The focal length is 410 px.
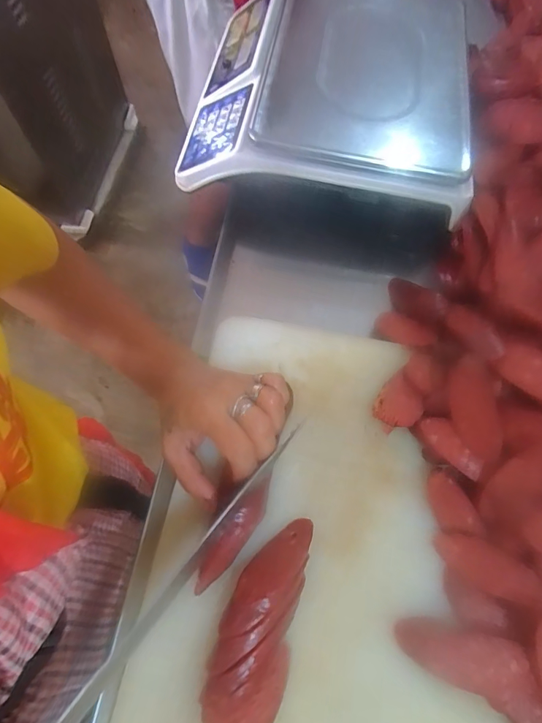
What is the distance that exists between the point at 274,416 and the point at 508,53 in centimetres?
70.4

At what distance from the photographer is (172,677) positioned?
11.32 inches

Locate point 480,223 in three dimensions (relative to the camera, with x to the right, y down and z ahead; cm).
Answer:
(22.3, -14.3, 42.7)

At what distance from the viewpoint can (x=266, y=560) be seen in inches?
11.83

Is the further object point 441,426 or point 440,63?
point 440,63

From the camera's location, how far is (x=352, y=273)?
1.844ft

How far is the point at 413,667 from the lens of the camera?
0.930 ft

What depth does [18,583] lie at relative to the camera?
0.214m

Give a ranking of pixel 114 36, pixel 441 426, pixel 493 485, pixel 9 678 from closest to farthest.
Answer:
pixel 9 678
pixel 493 485
pixel 441 426
pixel 114 36

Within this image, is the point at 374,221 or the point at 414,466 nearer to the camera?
the point at 414,466

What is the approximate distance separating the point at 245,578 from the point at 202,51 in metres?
0.969

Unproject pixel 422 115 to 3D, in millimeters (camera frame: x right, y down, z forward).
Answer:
(164, -258, 440)

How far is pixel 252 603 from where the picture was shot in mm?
275

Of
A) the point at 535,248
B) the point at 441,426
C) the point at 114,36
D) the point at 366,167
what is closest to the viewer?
the point at 441,426

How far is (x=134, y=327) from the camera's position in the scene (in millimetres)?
351

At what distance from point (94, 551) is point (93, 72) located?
70.48 inches

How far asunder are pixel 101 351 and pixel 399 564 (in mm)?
304

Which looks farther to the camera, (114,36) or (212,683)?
(114,36)

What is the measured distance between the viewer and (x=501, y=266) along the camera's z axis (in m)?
0.399

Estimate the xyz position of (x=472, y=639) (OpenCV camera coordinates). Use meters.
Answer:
(0.151, 0.208, 0.285)

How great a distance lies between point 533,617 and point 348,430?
0.191m

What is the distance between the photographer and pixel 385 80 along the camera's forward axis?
1.538 feet

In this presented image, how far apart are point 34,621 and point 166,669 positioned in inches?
4.59
